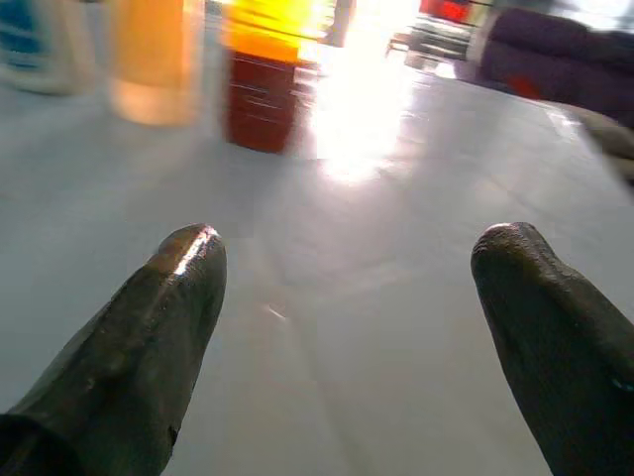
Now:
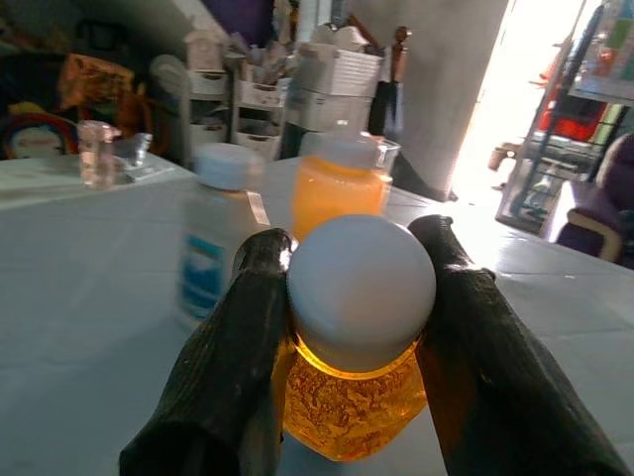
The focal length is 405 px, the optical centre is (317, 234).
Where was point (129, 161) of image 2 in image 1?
out of view
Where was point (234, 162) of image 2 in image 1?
out of view
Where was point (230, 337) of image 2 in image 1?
on the gripper
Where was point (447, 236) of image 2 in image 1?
on the gripper
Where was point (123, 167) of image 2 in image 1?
out of view
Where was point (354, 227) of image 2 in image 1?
out of view
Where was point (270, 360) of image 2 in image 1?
on the gripper
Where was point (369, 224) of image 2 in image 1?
out of view
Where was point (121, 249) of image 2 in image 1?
out of view
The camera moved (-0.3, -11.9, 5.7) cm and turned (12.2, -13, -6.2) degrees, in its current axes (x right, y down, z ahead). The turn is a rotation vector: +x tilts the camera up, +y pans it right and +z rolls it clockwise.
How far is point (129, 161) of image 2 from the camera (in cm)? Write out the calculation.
Match in image 1: out of view, so can't triangulate
Depth by eye ≈ 140.0 cm
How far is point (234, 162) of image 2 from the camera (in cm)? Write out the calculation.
Match in image 1: out of view, so can't triangulate
Depth by eye ≈ 22.6 cm
